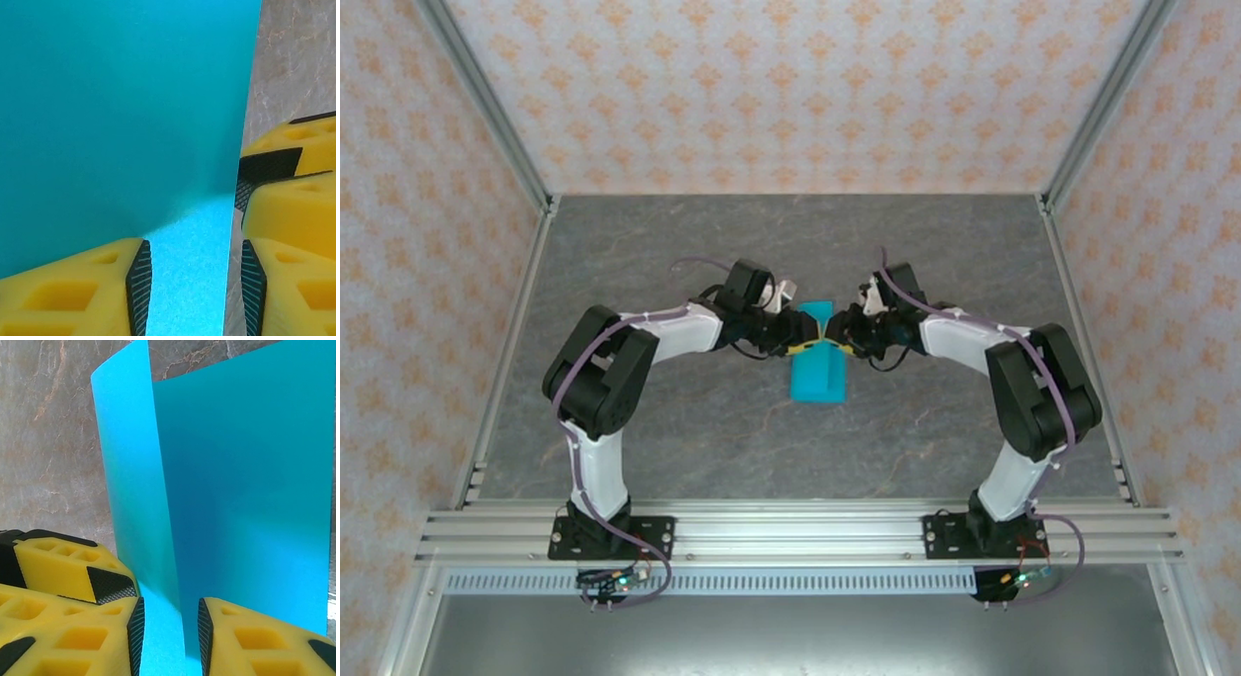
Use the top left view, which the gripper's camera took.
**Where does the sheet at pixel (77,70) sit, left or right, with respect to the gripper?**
left

